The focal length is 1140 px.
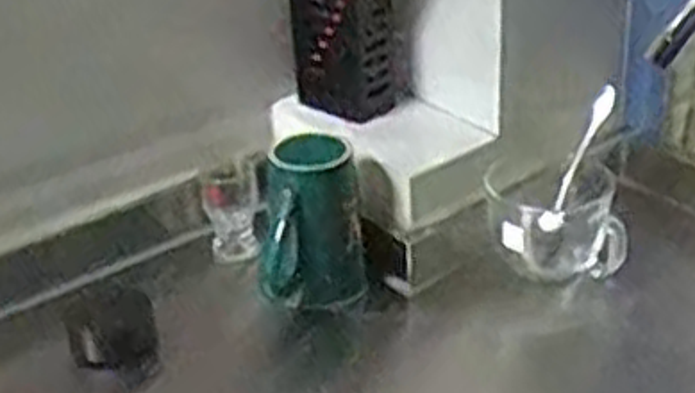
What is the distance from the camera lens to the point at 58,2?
88.2 cm

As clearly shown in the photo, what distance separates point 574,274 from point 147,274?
1.186ft

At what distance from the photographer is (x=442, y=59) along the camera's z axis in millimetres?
993

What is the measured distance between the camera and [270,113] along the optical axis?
105.7 centimetres

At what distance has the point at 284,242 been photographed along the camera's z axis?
901mm

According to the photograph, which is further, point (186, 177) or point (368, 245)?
point (186, 177)

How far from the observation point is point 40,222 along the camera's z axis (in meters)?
0.931

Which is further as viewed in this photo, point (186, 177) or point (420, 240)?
point (186, 177)

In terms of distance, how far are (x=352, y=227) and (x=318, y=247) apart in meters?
0.031

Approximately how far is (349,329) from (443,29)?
27.1 centimetres

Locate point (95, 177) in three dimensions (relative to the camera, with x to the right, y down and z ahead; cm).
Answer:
(-21.4, -1.6, 97.1)

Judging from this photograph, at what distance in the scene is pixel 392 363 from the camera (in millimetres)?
960

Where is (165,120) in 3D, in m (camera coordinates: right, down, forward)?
(-0.161, -0.067, 1.012)

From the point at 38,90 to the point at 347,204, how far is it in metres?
0.266

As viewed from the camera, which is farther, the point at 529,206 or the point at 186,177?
the point at 186,177

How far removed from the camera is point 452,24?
38.50 inches

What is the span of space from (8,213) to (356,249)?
27.9 centimetres

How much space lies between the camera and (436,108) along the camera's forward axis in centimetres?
99.8

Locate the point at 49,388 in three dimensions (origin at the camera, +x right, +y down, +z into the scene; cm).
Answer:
(-24.7, 15.9, 95.0)

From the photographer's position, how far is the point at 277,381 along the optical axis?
966 mm

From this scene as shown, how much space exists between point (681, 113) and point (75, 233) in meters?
0.587
